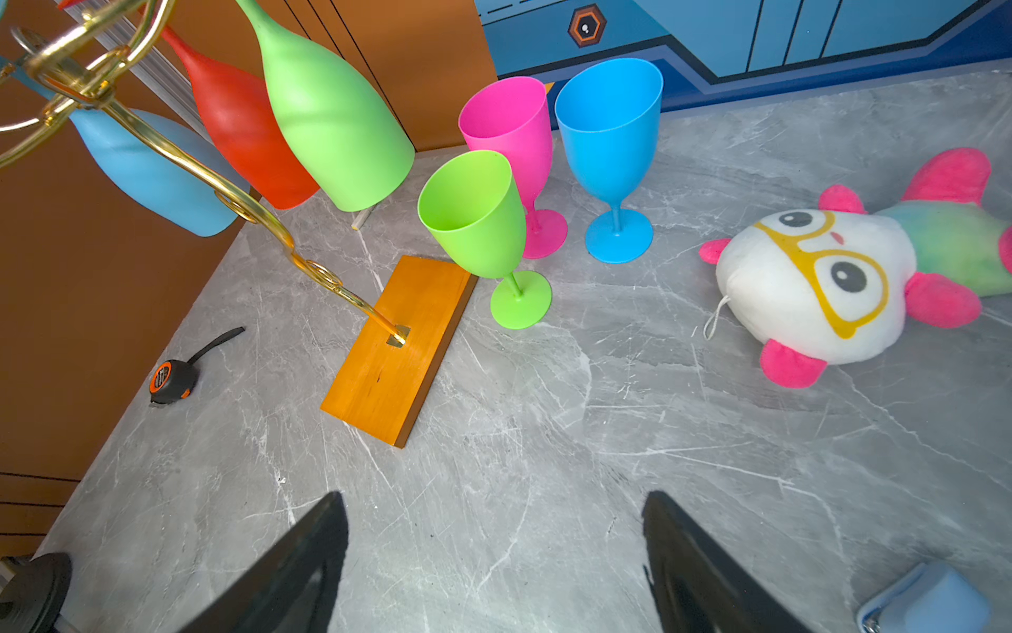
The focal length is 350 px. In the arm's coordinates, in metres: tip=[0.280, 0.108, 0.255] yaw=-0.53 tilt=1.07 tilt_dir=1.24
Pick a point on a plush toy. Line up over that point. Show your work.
Plush toy: at (824, 275)
Going straight down, the gripper lands at: (593, 534)
Offset right in the image ≈ 0.188 m
Offset up in the image ≈ 0.139 m
Image right, in the arm's axes = (cos(yaw), sin(yaw)) = (cos(-0.53), sin(-0.53)) = (0.863, -0.506)
Image up, in the arm's axes = (-sin(yaw), cos(yaw)) = (0.506, 0.863)
Move = offset right × image right + offset up × image up = 0.188 × (0.863, -0.506) + 0.139 × (0.506, 0.863) = (0.233, 0.025) m
Goal = tip + move = (0.280, 0.108) + (0.233, 0.025) = (0.513, 0.133) m
Length of the move = √(0.233² + 0.025²) = 0.234 m
Lined up before the move (within 0.02 m)? 0.234 ≥ 0.02, so no
